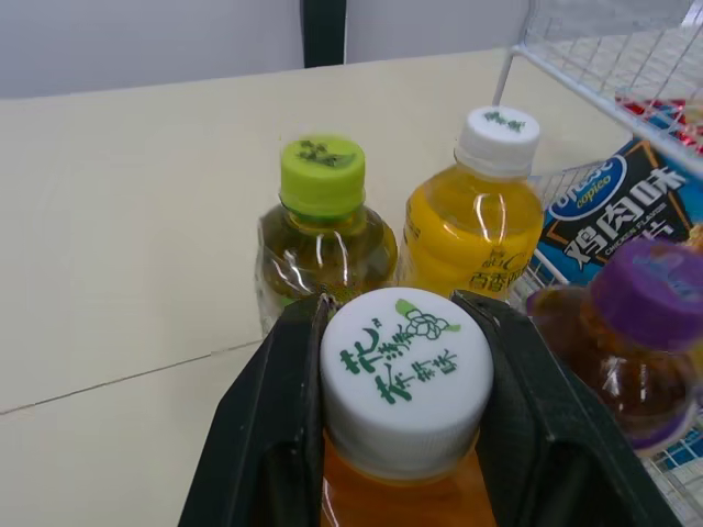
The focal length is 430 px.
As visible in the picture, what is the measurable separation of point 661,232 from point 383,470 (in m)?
0.225

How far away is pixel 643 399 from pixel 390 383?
92 mm

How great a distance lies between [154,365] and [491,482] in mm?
232

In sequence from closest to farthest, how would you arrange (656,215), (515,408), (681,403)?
(515,408) → (681,403) → (656,215)

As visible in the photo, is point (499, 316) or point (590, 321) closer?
point (499, 316)

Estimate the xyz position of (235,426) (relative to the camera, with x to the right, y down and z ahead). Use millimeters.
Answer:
(-17, 23, 61)

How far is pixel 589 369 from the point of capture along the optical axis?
12.6 cm

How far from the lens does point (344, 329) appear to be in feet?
0.265

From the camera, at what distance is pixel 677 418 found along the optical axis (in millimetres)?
123

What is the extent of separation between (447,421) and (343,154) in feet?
0.328

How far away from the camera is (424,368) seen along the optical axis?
0.243ft

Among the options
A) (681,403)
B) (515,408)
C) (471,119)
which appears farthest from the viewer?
(471,119)

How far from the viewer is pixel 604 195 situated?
257 mm

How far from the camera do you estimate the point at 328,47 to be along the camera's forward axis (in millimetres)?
680

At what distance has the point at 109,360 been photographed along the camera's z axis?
25.5 centimetres

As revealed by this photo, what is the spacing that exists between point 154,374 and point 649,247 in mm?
248

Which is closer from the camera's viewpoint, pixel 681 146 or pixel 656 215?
pixel 681 146

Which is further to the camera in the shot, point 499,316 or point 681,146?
point 681,146

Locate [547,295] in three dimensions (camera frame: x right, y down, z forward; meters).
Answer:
(0.069, 0.011, 0.152)

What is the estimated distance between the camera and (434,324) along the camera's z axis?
82 mm

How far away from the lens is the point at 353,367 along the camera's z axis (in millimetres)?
75

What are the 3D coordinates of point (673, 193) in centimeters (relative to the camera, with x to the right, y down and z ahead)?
(16.9, -3.7, 22.5)

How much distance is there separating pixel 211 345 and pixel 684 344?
234mm
